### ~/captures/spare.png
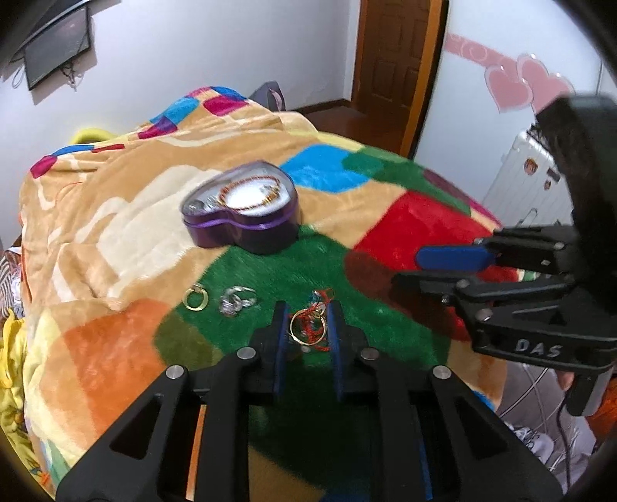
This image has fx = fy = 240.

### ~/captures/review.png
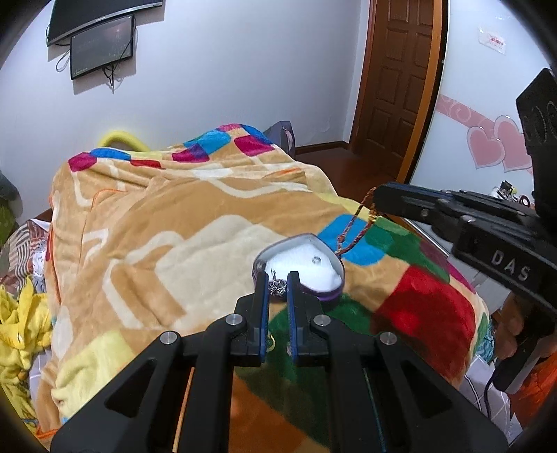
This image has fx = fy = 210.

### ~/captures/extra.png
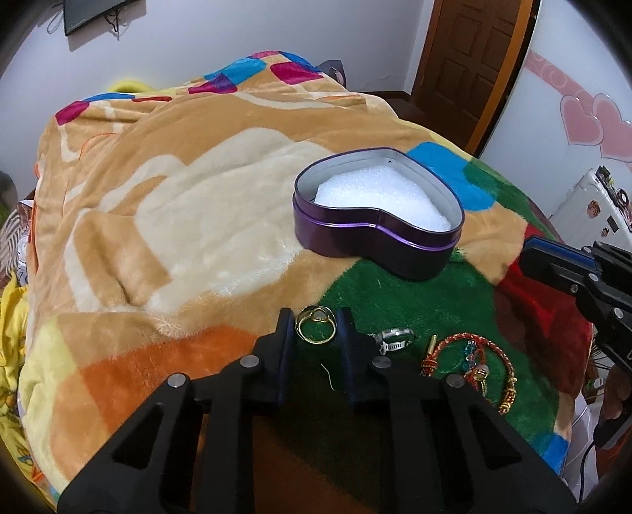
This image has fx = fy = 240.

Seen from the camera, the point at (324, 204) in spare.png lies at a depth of 217 millimetres.
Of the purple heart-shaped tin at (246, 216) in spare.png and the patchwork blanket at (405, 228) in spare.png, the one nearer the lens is the purple heart-shaped tin.
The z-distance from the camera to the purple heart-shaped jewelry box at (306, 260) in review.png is 256 millimetres.
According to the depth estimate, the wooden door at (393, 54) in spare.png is 1266 millimetres from the camera.
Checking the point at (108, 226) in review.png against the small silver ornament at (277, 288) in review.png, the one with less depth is the small silver ornament at (277, 288) in review.png.
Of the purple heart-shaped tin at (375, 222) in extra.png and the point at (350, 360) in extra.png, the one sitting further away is the purple heart-shaped tin at (375, 222) in extra.png.
